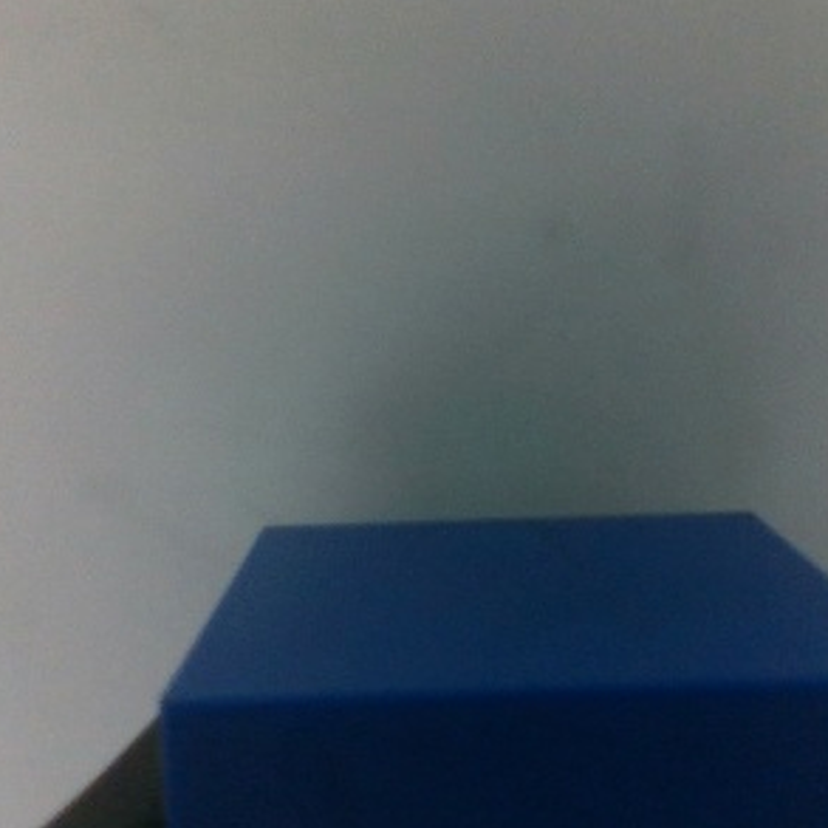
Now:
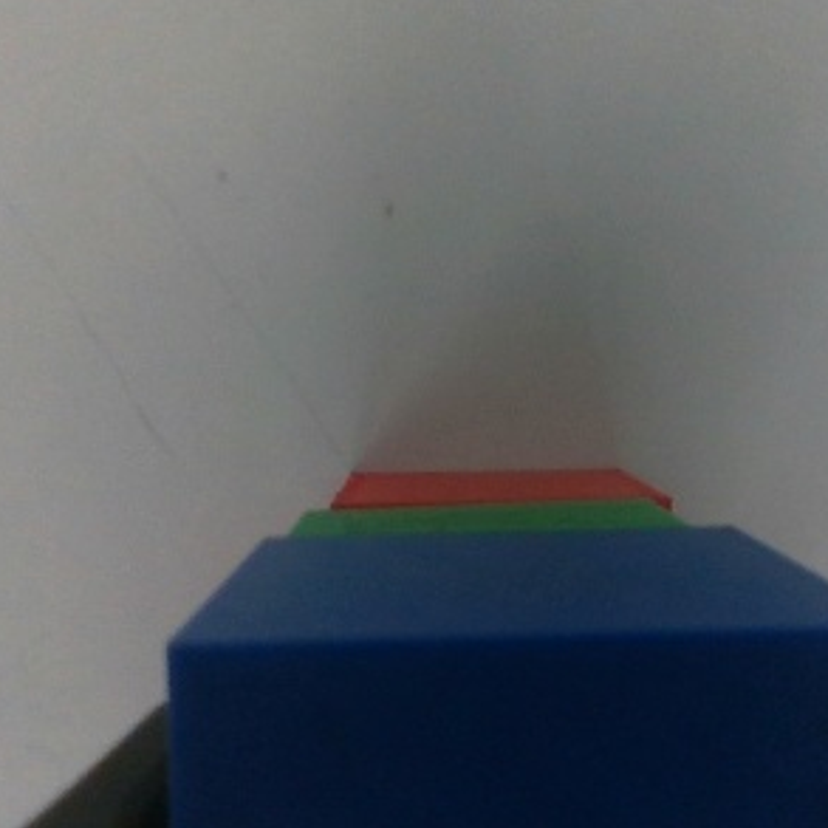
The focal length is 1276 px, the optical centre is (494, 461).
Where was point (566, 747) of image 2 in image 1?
moved
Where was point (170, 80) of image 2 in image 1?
out of view
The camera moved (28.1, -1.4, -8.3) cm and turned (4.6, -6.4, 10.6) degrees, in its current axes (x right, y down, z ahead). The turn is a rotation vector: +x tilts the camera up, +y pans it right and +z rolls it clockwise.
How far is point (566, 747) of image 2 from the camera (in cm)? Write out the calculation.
In image 1: it moved, so can't triangulate
Depth: about 9.4 cm
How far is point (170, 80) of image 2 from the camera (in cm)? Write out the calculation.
In image 1: out of view, so can't triangulate
Depth: about 22.8 cm
